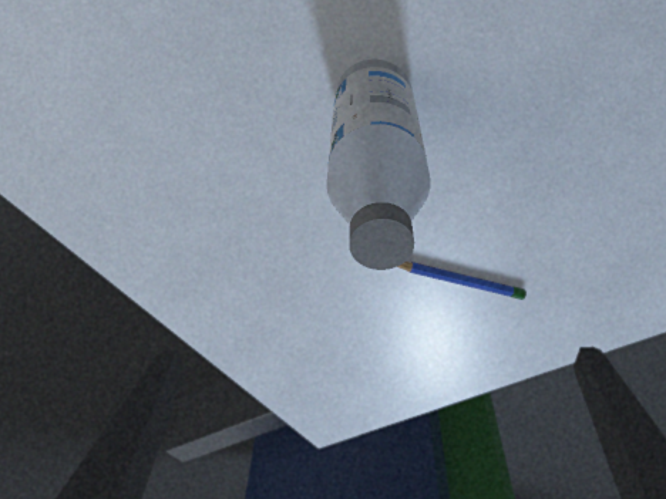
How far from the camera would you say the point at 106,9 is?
1.100ft

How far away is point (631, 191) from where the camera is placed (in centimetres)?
39.8

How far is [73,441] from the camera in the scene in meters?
2.20

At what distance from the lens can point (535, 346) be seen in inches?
20.51

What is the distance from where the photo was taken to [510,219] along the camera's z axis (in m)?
0.42

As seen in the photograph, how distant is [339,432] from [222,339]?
0.692 ft

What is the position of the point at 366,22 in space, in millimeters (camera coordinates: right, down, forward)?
(22, -146, 330)

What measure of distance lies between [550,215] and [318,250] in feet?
0.66

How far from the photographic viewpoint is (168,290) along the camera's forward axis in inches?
19.25

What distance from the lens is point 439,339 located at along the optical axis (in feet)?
1.70

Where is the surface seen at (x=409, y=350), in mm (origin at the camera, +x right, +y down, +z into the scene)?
(81, 107, 532)

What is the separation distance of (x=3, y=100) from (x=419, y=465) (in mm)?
1484

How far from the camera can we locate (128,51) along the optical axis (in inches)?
13.83
